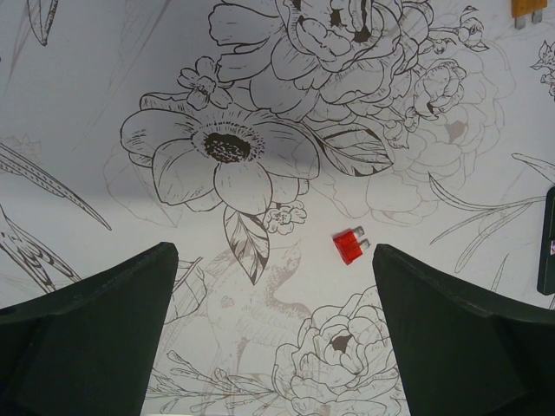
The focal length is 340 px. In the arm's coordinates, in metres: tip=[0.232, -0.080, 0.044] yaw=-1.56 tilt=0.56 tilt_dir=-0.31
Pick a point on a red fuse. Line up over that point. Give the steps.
Red fuse: at (348, 244)
Spot straight below the gripper: (252, 216)
Offset right in the image ≈ 0.057 m
Offset up in the image ≈ -0.022 m
Image right, in the arm's axes = (cos(yaw), sin(yaw)) = (cos(-1.56), sin(-1.56)) = (0.011, -1.000)
Image up, in the arm's axes = (-sin(yaw), cos(yaw)) = (1.000, 0.011)
Move = offset right × image right + offset up × image up = 0.057 × (0.011, -1.000) + (-0.022) × (1.000, 0.011) = (-0.021, -0.057) m
Target = tip + move = (0.232, -0.080) + (-0.021, -0.057) = (0.211, -0.137) m
Distance to move = √((-0.021)² + (-0.057)²) = 0.061 m
Lined up already (within 0.02 m)? 0.061 ≥ 0.02, so no
